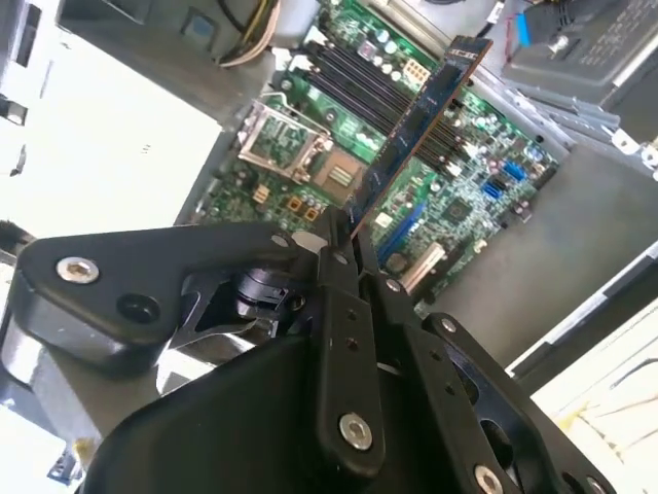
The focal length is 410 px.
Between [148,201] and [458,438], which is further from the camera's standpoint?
[148,201]

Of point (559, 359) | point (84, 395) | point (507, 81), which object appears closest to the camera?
point (84, 395)

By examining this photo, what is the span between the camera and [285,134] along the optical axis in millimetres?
345

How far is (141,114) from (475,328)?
0.996 ft

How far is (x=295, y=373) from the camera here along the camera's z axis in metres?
0.079

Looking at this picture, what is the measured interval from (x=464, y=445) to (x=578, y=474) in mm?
30

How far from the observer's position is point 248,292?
0.105 metres

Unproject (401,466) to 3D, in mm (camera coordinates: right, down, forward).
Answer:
(12, 37, 67)

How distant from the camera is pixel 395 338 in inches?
3.77

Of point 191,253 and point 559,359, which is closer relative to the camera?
point 191,253

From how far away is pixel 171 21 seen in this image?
311 millimetres

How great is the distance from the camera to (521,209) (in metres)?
0.368

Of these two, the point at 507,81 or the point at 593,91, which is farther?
the point at 507,81

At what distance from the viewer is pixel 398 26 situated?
0.315m

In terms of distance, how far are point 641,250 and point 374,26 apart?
0.242m

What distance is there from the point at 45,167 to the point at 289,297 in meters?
0.180

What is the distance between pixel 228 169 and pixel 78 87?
170mm

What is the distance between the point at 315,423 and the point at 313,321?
31mm

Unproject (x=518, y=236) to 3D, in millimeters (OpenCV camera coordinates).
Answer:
(172, -9, 365)

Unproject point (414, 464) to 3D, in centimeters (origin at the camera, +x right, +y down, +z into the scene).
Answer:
(1.5, 3.7, 6.9)

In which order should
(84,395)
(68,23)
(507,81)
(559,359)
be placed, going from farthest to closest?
(507,81) → (559,359) → (68,23) → (84,395)

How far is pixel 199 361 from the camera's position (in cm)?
25.8

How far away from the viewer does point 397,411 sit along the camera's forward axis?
0.079 meters
